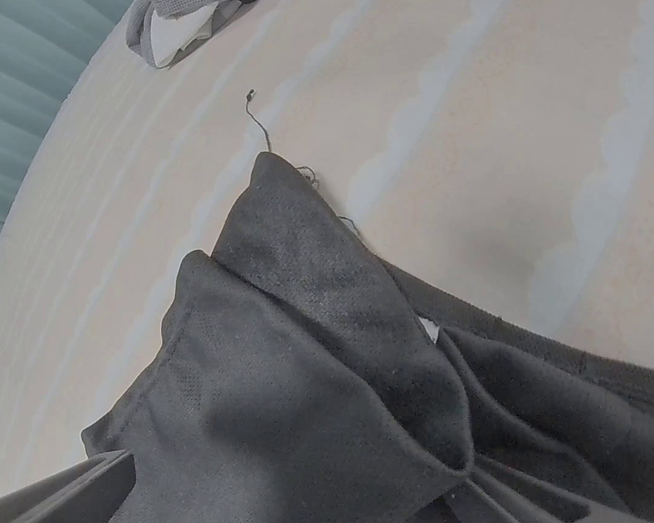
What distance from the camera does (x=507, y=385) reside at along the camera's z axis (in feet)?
0.252

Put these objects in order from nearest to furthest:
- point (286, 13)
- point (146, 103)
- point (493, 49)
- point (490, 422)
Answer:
point (490, 422), point (493, 49), point (286, 13), point (146, 103)

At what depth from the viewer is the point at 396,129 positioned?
13.0 cm

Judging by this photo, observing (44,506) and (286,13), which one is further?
(286,13)

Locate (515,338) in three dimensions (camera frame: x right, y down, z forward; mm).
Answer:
(55, 21, 85)

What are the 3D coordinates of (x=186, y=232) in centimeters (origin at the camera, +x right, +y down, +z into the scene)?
(-7.9, -1.8, 16.9)

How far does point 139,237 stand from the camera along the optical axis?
19.5 centimetres

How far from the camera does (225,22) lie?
251 millimetres

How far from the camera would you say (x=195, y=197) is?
17.6cm

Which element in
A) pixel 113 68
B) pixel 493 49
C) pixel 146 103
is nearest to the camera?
pixel 493 49

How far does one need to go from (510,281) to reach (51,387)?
346 mm

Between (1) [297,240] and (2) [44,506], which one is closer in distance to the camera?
(2) [44,506]

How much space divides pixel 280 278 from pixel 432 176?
6.9 centimetres

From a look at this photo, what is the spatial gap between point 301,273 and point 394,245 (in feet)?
0.117

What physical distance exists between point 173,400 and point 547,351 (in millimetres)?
149

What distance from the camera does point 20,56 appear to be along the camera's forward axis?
0.738 m

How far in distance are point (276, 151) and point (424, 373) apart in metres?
0.125

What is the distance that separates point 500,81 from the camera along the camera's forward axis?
0.377ft

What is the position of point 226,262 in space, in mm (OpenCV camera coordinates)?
(-44, 0, 135)

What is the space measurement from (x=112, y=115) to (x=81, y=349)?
30.6 centimetres

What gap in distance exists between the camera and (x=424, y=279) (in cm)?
10.6

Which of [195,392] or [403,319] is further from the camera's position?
[195,392]

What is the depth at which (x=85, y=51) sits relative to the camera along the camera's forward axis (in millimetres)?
922
